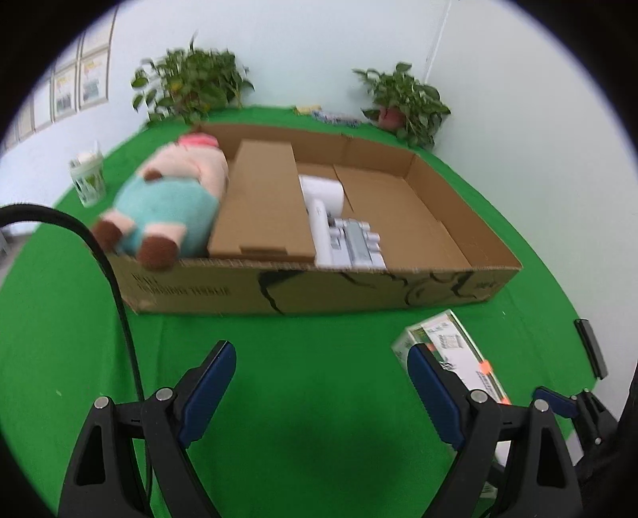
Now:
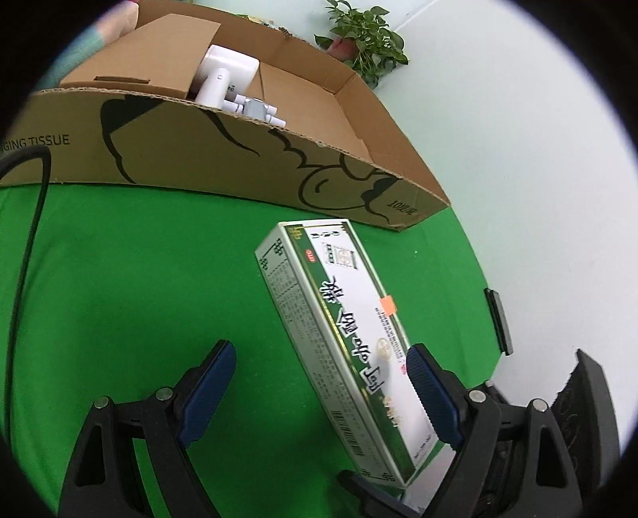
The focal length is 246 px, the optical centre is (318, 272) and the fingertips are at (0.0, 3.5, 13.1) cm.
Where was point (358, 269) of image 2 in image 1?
[462, 347]
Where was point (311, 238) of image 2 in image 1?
[429, 334]
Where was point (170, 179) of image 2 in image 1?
[311, 308]
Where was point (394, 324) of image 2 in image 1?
[491, 380]
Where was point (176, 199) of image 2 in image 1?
[320, 321]
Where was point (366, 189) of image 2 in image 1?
[453, 285]
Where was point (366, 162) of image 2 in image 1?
[448, 270]
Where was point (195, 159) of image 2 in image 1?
[331, 297]
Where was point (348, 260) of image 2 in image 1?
[455, 342]
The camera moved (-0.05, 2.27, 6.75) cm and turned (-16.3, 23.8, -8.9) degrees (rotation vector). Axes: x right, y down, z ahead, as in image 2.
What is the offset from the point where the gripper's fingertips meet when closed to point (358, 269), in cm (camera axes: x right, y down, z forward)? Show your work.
Same point in image 1: (462, 347)
Lens distortion: too large to triangulate
Estimated depth ≈ 14.5 cm
Right of the camera = (x − centre x) × depth ÷ focal length = (358 − 318) × 14.5 ÷ 246 = 2.4 cm
Down from the camera = (y − centre y) × depth ÷ focal length = (269 − 272) × 14.5 ÷ 246 = -0.2 cm
Offset = (right, down, depth) − fingertips = (2.4, -0.2, 14.5) − (0.0, 3.5, 13.1) = (2.4, -3.7, 1.4) cm
Between the fingers? no
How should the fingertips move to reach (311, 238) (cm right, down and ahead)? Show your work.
Same point in image 1: (429, 334)
Lens distortion: too large to triangulate
Estimated depth ≈ 13.3 cm
Right of the camera = (x − centre x) × depth ÷ focal length = (311 − 318) × 13.3 ÷ 246 = -0.4 cm
Down from the camera = (y − centre y) × depth ÷ focal length = (238 − 272) × 13.3 ÷ 246 = -1.8 cm
Offset = (right, down, depth) − fingertips = (-0.4, -1.8, 13.3) − (0.0, 3.5, 13.1) = (-0.4, -5.3, 0.2) cm
Between the fingers? no
